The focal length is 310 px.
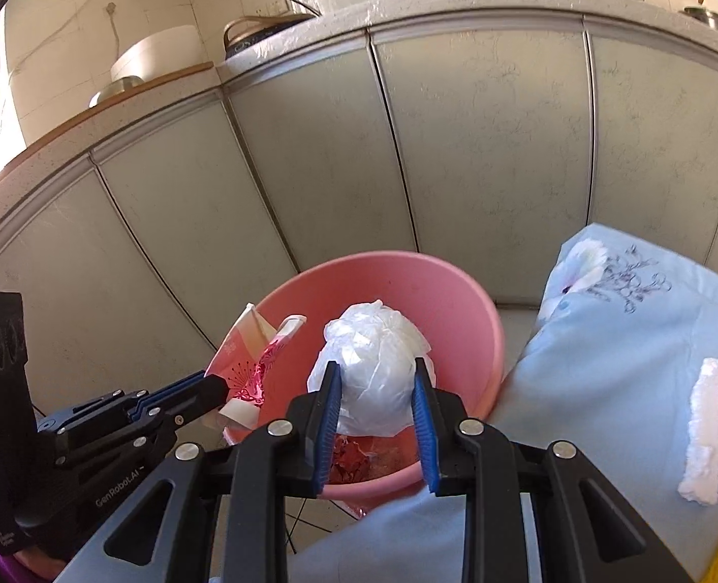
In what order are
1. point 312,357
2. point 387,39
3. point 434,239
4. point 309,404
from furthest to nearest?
point 434,239, point 387,39, point 312,357, point 309,404

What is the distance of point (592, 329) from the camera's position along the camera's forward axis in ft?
0.56

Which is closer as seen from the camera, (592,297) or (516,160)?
(592,297)

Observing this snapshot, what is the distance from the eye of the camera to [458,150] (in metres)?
0.54

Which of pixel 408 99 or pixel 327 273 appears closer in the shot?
pixel 327 273

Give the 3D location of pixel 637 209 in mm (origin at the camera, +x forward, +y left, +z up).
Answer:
(439, -575, 169)

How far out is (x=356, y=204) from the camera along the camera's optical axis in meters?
0.70

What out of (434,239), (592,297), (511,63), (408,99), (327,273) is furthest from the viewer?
(434,239)

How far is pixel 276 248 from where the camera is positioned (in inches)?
33.12

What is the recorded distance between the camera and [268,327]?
0.19m

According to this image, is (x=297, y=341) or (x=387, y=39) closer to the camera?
(x=297, y=341)

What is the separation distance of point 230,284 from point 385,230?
0.39 m

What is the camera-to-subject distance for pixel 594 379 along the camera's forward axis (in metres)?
0.15

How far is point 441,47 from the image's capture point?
40.6 cm

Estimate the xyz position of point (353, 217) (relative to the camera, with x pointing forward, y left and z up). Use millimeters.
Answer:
(737, 14, 177)

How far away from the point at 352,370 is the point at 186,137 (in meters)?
0.66

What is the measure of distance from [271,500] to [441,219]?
0.67 metres

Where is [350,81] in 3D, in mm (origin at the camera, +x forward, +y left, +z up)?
(505, 22, 404)

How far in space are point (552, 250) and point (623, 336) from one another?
0.52m

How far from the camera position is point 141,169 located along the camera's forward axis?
45.1cm

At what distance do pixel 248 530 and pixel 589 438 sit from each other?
177mm

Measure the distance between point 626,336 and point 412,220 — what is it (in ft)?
1.86

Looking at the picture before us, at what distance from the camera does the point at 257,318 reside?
190 mm
